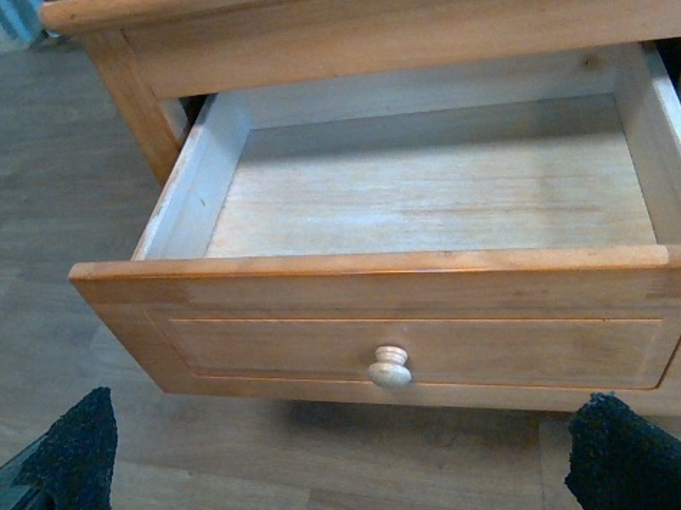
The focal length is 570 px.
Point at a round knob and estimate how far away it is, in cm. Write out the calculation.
Pixel: (390, 373)
Edges: (389, 347), (389, 387)
Size in pixels = 387 - 347 = 40 px
Physical size: about 2.2 cm
Depth = focal length * physical size / size in pixels = 570 * 2.2 / 40 = 31.4 cm
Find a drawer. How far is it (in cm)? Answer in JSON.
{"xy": [492, 235], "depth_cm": 40.8}
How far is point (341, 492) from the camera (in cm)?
62.2
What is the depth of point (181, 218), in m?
0.426
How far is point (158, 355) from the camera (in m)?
0.384
